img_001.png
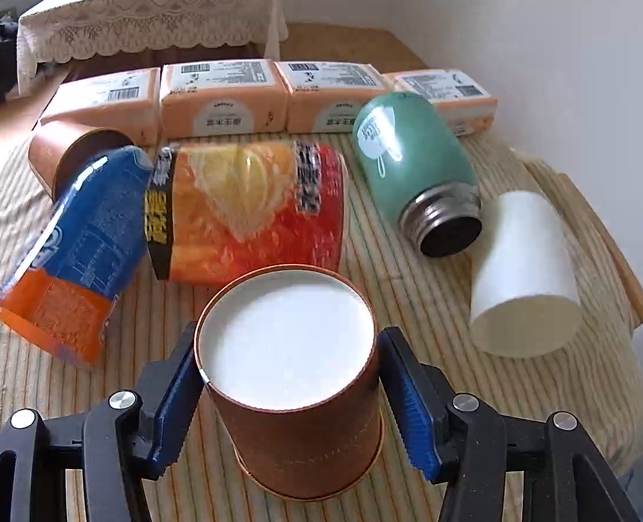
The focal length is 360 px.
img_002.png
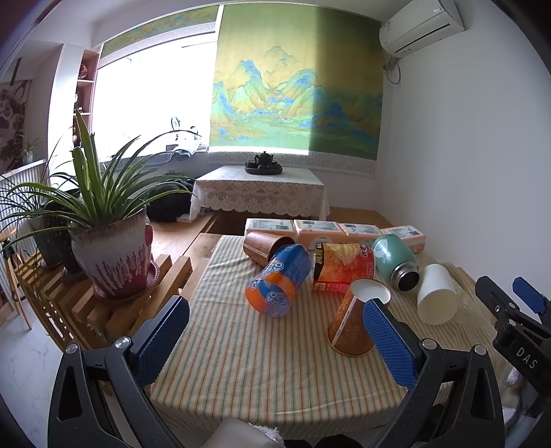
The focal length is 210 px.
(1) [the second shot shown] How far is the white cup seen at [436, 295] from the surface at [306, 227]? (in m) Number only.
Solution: 0.318
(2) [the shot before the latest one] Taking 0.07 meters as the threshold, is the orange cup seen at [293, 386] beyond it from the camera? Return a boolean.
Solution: true
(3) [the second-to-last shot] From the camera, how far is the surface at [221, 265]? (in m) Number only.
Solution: 0.163
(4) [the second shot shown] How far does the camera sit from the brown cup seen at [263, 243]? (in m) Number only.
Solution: 0.379
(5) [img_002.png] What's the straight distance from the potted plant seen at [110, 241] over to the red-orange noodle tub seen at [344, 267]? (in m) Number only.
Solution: 0.355
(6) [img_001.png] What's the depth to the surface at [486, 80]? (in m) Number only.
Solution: 1.020
